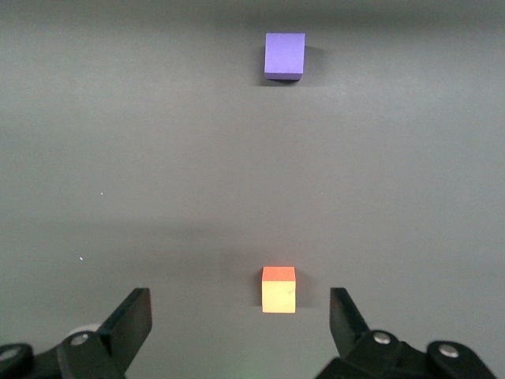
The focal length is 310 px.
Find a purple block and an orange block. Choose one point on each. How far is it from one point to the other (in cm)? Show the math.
Purple block: pixel (284, 55), depth: about 47.7 cm
Orange block: pixel (278, 290), depth: about 55.0 cm
Difference across the image: about 39.1 cm
Depth difference = 55.0 - 47.7 = 7.3 cm
Total distance = sqrt(difference across the image^2 + depth difference^2) = sqrt(39.1^2 + 7.3^2) = 39.8 cm
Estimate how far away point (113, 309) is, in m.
0.644
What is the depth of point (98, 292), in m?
0.639
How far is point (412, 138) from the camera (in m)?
0.540
